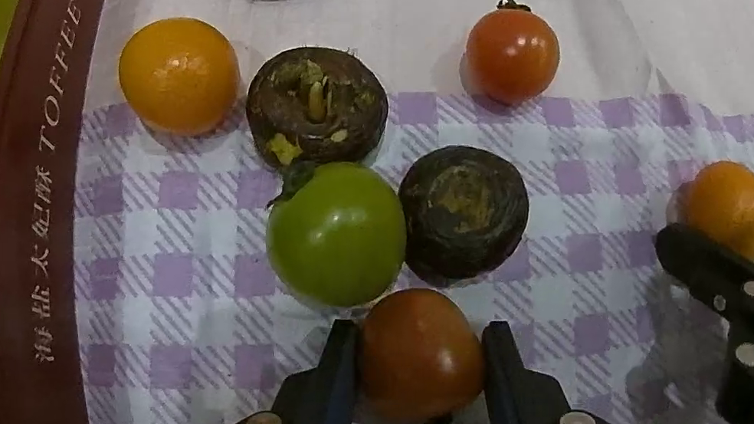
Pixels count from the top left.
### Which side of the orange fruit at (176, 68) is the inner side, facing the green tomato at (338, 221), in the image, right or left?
right

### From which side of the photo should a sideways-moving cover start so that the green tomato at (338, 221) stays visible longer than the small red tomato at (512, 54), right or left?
right

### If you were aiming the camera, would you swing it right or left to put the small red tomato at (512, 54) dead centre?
right

